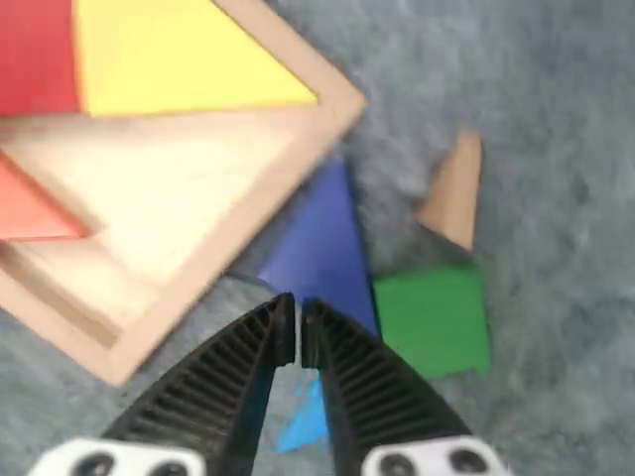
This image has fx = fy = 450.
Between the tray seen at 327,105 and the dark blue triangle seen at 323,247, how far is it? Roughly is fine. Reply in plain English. About 0.05 m, straight-line.
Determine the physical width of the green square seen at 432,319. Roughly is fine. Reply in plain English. Something like 0.04 m.
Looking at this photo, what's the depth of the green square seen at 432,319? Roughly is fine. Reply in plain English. Its depth is about 0.15 m.
